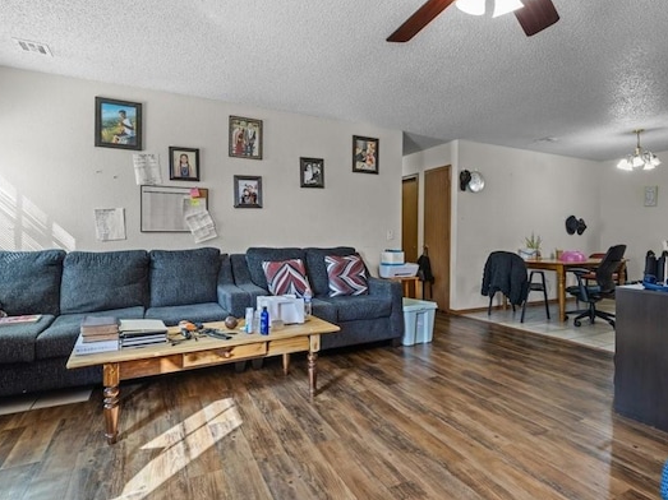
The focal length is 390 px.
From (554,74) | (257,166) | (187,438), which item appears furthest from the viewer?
(257,166)

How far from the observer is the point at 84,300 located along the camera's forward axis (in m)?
2.95

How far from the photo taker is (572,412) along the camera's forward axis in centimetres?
230

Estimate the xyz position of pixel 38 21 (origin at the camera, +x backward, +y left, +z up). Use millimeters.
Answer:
(-2332, 1783, 1388)

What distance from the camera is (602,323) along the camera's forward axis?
4673mm

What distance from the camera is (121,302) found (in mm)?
3056

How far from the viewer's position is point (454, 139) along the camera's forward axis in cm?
522

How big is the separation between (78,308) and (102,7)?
6.74 ft

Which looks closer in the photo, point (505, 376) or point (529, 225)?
point (505, 376)

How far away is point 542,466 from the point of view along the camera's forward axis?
1.76 metres

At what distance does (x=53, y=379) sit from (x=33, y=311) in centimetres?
68

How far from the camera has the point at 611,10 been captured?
2.15 meters

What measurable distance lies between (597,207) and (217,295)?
6.50 meters

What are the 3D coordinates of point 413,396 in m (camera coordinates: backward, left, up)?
(-2.54, -0.52, -0.95)

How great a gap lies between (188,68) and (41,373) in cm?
234

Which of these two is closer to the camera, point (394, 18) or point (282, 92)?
point (394, 18)

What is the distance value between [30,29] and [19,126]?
951mm

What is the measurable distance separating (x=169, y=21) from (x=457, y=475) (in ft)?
9.51

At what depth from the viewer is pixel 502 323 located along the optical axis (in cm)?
465

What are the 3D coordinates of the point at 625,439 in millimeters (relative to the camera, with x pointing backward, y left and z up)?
(-1989, -1501, -975)

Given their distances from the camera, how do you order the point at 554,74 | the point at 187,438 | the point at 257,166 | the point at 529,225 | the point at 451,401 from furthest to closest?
the point at 529,225 > the point at 257,166 > the point at 554,74 > the point at 451,401 > the point at 187,438

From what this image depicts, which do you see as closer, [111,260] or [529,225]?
[111,260]

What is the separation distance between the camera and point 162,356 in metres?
2.06
